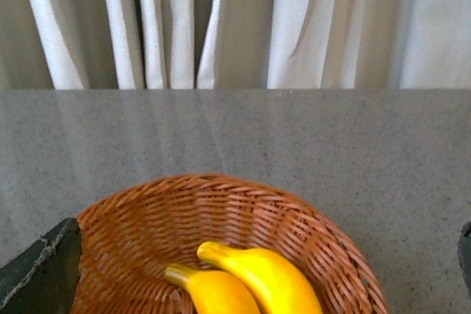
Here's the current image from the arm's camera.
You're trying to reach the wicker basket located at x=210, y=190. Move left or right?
Left
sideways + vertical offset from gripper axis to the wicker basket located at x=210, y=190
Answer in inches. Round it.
Left: 1 inch, down: 6 inches
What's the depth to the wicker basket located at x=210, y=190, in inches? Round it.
Approx. 14 inches
